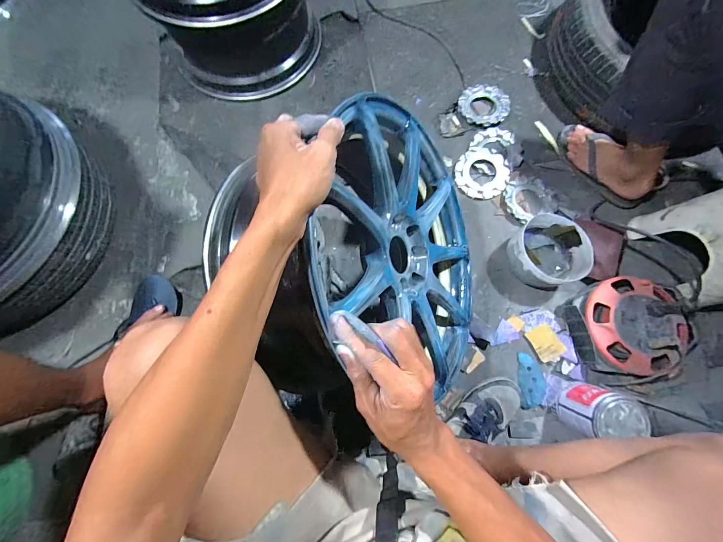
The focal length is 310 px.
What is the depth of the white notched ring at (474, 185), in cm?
80.9
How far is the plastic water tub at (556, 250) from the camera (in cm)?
72.0
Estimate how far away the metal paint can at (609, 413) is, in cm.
62.3
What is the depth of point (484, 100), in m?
0.848
